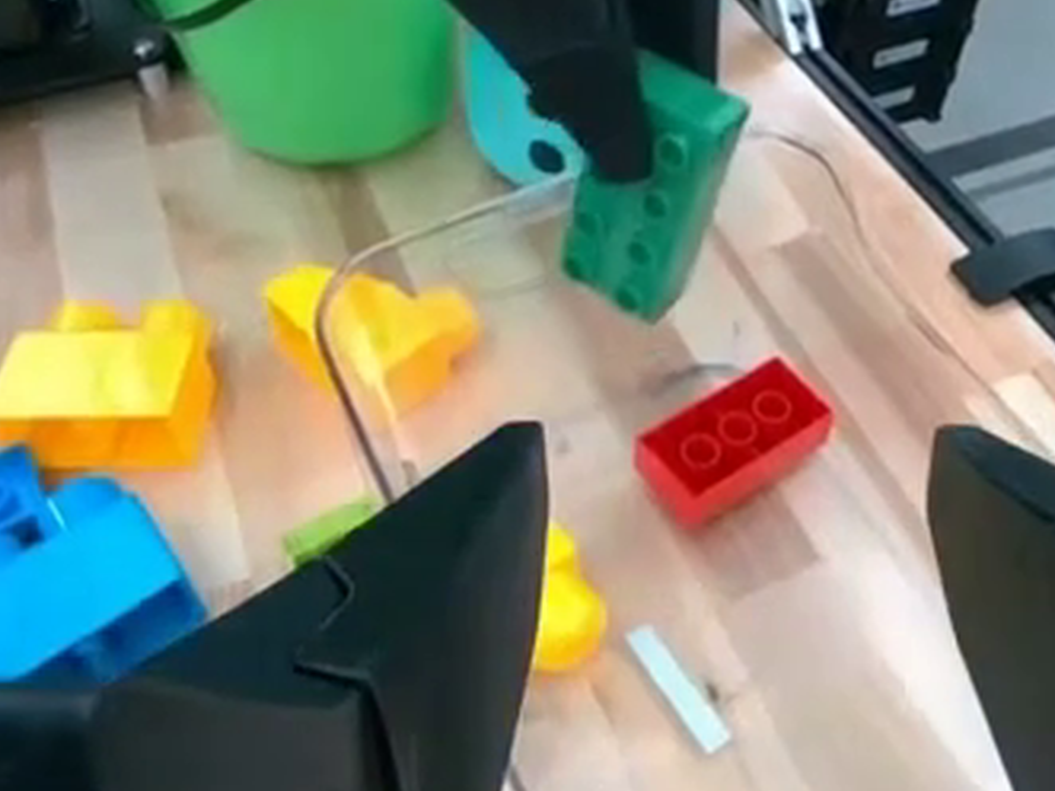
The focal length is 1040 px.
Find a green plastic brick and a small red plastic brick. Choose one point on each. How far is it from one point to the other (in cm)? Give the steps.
Green plastic brick: pixel (639, 221), depth ~ 25.6 cm
Small red plastic brick: pixel (731, 444), depth ~ 35.6 cm
Difference in the image plane ~ 7.6 cm
Depth difference = 35.6 - 25.6 = 10.0 cm
Straight-line distance = sqrt(difference in the image plane**2 + depth difference**2) = sqrt(7.6**2 + 10.0**2) = 12.6 cm
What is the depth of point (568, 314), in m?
0.43
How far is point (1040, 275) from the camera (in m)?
0.44
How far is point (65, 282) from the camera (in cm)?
42.2
